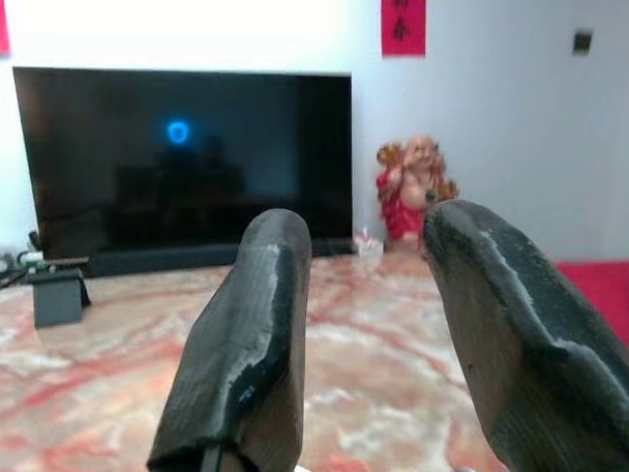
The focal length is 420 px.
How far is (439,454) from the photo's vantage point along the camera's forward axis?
13.98 inches

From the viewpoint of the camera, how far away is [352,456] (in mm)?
357

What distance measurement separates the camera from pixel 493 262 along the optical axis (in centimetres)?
6.8

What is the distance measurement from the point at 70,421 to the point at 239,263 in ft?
1.500

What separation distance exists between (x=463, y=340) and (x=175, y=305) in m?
0.709

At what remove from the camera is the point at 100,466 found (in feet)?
1.179

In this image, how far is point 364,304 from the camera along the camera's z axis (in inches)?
27.40

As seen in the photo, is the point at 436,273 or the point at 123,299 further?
the point at 123,299

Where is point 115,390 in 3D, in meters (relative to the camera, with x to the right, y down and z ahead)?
(-0.227, 0.176, 0.471)

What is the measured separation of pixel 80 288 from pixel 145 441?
0.393m

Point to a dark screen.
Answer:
[185, 160]

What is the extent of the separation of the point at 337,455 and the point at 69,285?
0.539 metres

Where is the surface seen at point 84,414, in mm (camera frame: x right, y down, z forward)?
(-240, 186, 431)

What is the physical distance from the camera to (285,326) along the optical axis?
0.061 meters

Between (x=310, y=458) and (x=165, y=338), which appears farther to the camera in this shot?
(x=165, y=338)

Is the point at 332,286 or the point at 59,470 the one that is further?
the point at 332,286

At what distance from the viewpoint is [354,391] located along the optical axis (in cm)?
45.0

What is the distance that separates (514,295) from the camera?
0.062 metres

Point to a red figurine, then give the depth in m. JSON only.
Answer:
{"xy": [410, 187], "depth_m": 1.596}
